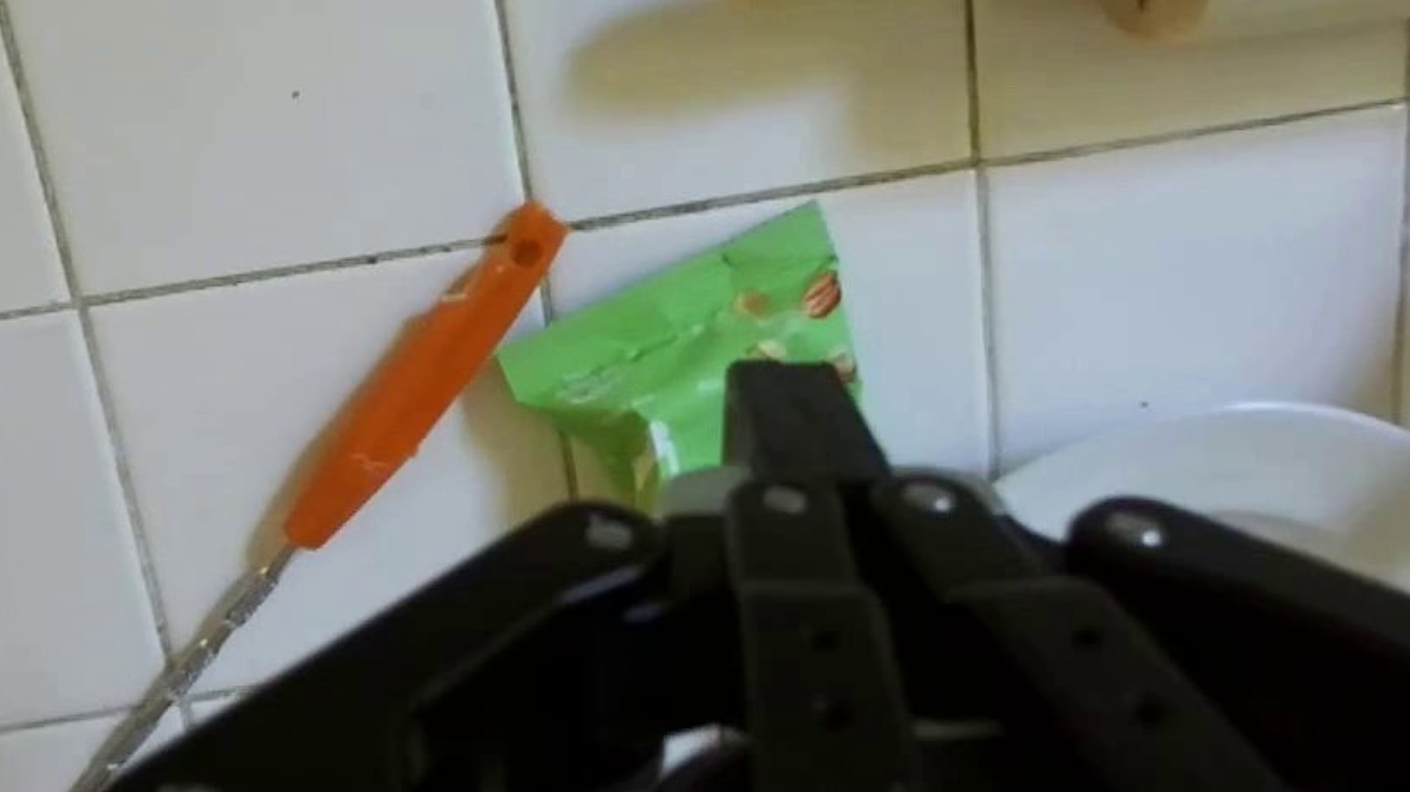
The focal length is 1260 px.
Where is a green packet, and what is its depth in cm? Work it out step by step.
Location: (616, 371)
Edge pixels: (566, 435), (841, 307)
Size in the image = sqrt((841 - 566)^2 + (435 - 307)^2) = 303 px
Physical size ≈ 7.3 cm
Distance from the camera = focal length * physical size / size in the image = 1260 * 7.3 / 303 = 30.4 cm
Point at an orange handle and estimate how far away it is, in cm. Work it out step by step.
Location: (441, 354)
Edge pixels: (292, 542), (552, 214)
Size in the image = sqrt((552 - 292)^2 + (542 - 214)^2) = 419 px
Physical size ≈ 10.4 cm
Distance from the camera = focal length * physical size / size in the image = 1260 * 10.4 / 419 = 31.3 cm
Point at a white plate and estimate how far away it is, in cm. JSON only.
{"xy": [1318, 479], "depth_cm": 31.7}
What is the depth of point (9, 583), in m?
0.323
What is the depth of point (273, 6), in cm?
28.6
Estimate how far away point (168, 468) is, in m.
0.317
